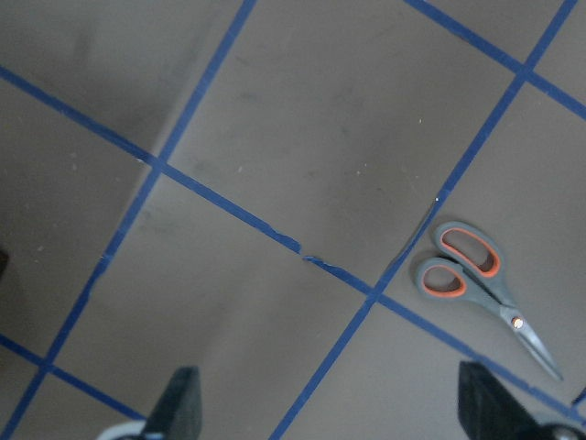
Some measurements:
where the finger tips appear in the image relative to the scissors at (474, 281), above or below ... below
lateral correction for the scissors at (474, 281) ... right
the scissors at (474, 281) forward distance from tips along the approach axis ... 0.243 m
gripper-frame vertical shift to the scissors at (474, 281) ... 0.025 m down
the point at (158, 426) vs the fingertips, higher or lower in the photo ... lower
